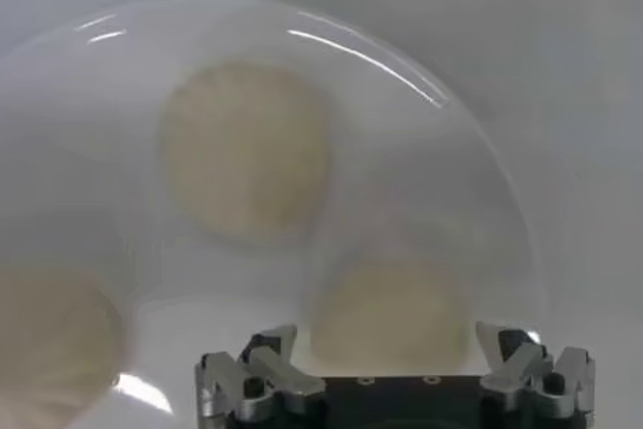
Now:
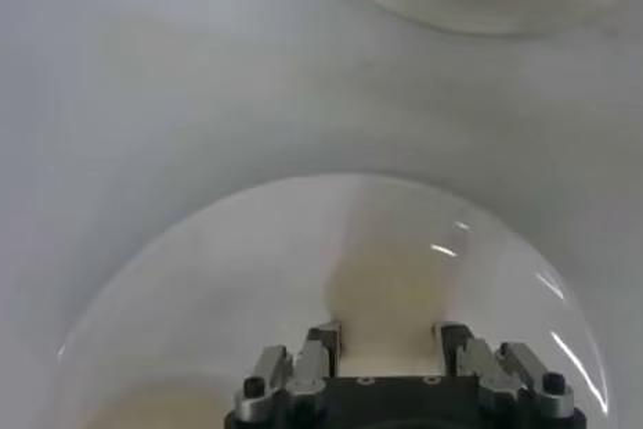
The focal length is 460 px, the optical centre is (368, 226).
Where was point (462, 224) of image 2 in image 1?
[339, 45]
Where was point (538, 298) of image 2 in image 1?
[438, 125]
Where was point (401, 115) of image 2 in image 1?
out of view
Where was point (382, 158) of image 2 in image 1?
out of view
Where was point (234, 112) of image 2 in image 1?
out of view
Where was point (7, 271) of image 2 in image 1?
out of view
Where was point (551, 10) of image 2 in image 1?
out of view
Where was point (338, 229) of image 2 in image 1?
[193, 60]
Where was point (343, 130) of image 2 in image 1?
out of view
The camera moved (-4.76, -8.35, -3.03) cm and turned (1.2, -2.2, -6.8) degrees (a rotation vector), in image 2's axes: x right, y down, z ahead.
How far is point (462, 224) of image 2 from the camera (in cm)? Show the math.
Match in image 1: (339, 45)
Lens distortion: small
With the camera's turn undone = (339, 45) rotated by (-1.2, 2.2, 6.8) degrees = (378, 55)
Disparity in y = 55 - 224 = -169 px
Pixels from centre = 55 - 226 = -171 px
Depth = (focal length × move down - pixels from centre × move ahead) / disparity = (460 × (-8.35) - (-171) × (-3.03)) / (-169) = (-3841 - 518.13) / (-169) = -4359.13 / (-169) = 25.8 cm
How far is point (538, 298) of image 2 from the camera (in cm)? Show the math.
Match in image 1: (438, 125)
Lens distortion: small
With the camera's turn undone = (438, 125) rotated by (-1.2, 2.2, 6.8) degrees = (467, 144)
Disparity in y = 144 - 298 = -154 px
Pixels from centre = 144 - 226 = -82 px
Depth = (focal length × move down - pixels from centre × move ahead) / disparity = (460 × (-8.35) - (-82) × (-3.03)) / (-154) = (-3841 - 248.46) / (-154) = -4089.46 / (-154) = 26.6 cm
